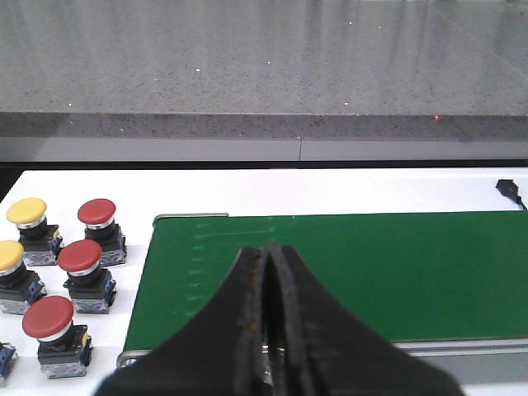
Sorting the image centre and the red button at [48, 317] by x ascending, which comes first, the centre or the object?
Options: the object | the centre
the object
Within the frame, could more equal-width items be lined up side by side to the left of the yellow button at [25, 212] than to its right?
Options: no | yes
no
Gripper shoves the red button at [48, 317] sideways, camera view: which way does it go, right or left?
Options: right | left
left
